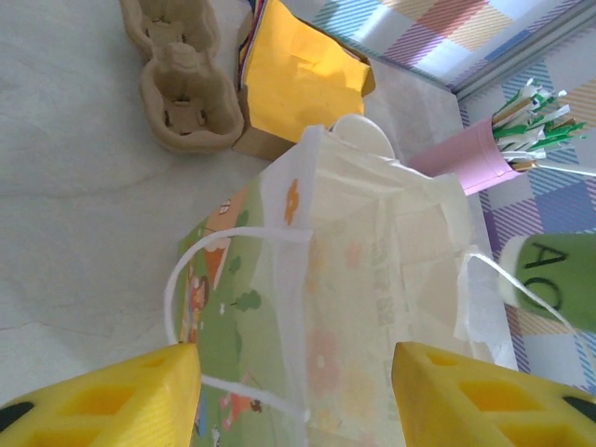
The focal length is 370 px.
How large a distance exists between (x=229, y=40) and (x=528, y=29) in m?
0.599

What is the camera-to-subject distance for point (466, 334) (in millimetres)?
243

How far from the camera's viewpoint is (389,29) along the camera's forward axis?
26.62 inches

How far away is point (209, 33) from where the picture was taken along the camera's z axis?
1.422ft

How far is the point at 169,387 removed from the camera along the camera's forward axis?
73mm

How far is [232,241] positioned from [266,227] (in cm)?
5.6

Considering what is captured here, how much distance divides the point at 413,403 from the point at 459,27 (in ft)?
2.603

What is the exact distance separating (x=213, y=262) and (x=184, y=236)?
0.121 metres

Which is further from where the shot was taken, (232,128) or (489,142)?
(489,142)

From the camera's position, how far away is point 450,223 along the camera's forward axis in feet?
0.838

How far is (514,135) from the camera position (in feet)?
1.655

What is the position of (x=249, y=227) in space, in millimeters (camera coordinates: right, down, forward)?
(-29, 2, 245)

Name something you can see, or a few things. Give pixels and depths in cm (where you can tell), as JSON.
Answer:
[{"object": "cup", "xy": [550, 275], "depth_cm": 26.4}, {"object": "bag", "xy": [354, 279]}]

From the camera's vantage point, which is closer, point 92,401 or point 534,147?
point 92,401

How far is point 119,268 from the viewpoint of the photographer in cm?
36.4

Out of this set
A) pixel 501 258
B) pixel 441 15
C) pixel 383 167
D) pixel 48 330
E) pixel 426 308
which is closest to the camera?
pixel 383 167

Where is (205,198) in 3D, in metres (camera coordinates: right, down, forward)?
(-0.104, -0.031, 0.435)

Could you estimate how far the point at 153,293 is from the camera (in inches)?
14.73
